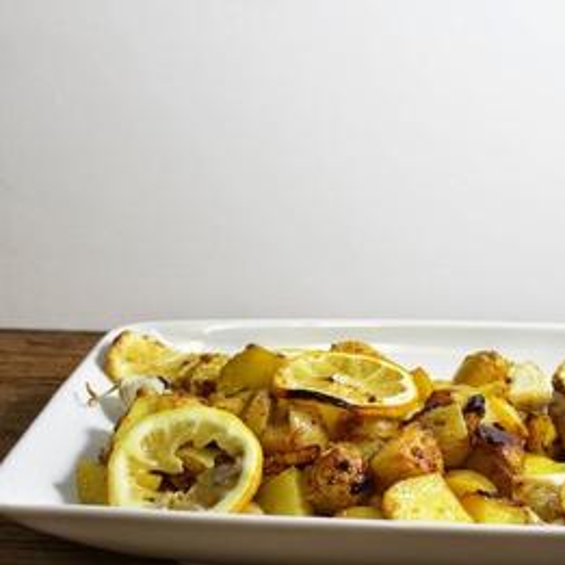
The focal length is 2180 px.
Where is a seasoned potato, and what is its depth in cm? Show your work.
Location: (423, 501)
Endpoints: (384, 494), (468, 514)
Apparent span = sqrt((468 - 384)^2 + (514 - 494)^2) = 86 px
Real span: about 3.0 cm
Distance from the camera = focal length * real span / apparent span = 2180 * 3.0 / 86 = 76.0 cm
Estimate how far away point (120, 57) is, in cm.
103.1
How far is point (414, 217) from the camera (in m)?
1.060
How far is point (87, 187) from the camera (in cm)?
105.8
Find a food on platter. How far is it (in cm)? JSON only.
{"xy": [485, 434], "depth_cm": 79.5}
